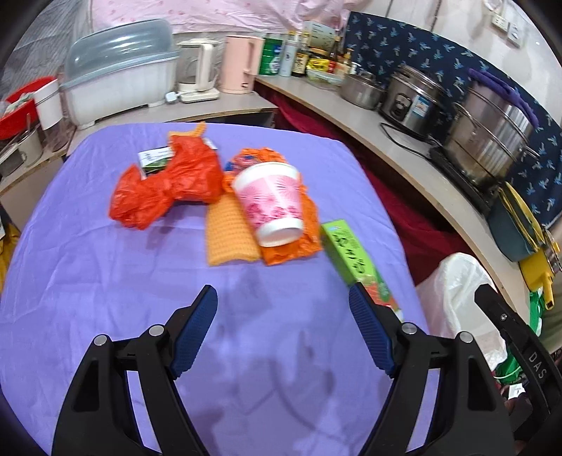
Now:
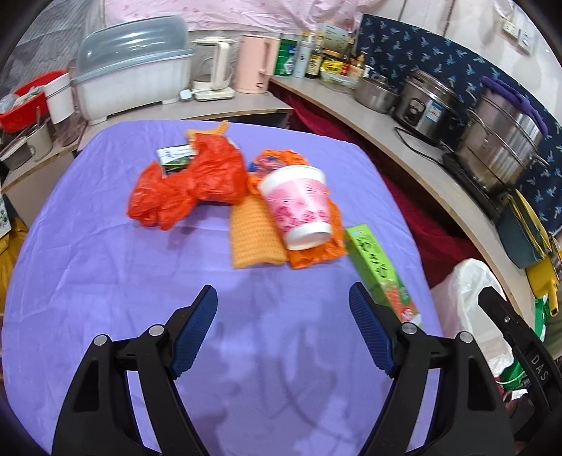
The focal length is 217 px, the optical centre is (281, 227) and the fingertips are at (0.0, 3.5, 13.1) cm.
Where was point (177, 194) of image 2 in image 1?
[154, 195]
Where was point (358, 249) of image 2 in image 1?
[334, 245]
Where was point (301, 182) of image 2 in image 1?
[272, 179]
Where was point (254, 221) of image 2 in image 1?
[228, 219]
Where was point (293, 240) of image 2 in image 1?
[264, 236]
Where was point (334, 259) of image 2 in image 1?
[310, 255]
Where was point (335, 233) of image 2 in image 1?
[310, 229]
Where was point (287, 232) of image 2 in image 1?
[258, 228]
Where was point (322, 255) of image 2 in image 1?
[297, 252]
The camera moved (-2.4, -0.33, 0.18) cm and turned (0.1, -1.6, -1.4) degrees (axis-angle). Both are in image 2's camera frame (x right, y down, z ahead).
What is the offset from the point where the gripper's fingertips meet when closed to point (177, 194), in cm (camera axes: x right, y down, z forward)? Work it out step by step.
In image 1: (154, 195)
Lens distortion: too large to triangulate
Estimated depth ≈ 22.2 cm
Right of the camera ≈ -11.7 cm
Down from the camera ≈ -3.7 cm
From the fingertips = (right, down, depth) − fingertips = (-11.7, -3.7, 22.2) − (0.0, 3.5, 13.1) = (-11.7, -7.2, 9.1) cm
If I closed now, would that point be between the fingertips? no
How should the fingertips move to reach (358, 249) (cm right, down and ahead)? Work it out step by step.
In image 1: (334, 245)
Lens distortion: too large to triangulate
Estimated depth ≈ 26.3 cm
Right of the camera ≈ 9.8 cm
Down from the camera ≈ 2.8 cm
From the fingertips = (right, down, depth) − fingertips = (9.8, 2.8, 26.3) − (0.0, 3.5, 13.1) = (9.8, -0.7, 13.2) cm
If I closed now, would that point be between the fingertips? no
